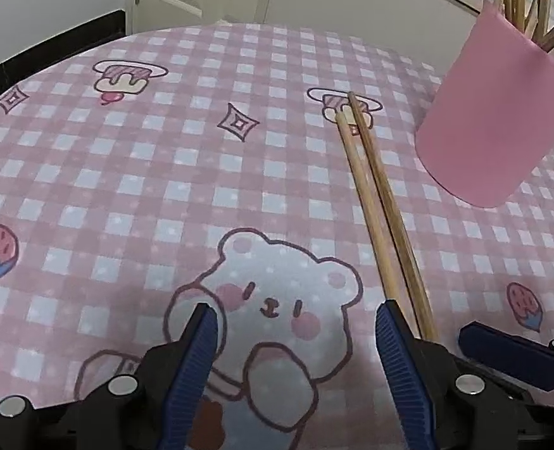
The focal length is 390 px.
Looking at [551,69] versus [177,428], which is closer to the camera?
[177,428]

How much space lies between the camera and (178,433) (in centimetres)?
7.7

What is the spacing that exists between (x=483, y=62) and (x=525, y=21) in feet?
0.149

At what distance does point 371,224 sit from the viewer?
0.199m

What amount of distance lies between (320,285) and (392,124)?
0.465 ft

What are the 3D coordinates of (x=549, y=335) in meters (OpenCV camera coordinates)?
(0.154, 0.065, 0.178)

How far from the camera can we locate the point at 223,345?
0.486 feet

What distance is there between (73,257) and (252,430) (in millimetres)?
104

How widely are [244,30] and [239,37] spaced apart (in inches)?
0.53

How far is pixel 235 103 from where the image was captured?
23.7 centimetres

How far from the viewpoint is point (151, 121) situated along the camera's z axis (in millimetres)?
214

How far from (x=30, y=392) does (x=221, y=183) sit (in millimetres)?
134

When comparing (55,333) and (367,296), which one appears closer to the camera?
(55,333)

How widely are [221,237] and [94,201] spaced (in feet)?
0.214

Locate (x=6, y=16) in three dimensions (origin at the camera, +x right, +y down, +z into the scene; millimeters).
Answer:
(-987, -730, 1005)

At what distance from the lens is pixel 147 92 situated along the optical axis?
22.9 cm

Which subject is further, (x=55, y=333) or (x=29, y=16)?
(x=29, y=16)

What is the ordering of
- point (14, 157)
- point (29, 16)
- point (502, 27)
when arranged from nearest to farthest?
point (502, 27) < point (14, 157) < point (29, 16)

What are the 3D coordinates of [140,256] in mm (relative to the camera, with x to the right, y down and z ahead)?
(-59, 14, 163)

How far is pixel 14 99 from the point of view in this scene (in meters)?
0.204

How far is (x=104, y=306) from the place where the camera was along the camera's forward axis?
0.480 feet

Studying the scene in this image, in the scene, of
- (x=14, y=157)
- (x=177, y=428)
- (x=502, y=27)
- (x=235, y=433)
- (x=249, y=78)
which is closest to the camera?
(x=177, y=428)

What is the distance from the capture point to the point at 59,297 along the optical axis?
5.63 inches
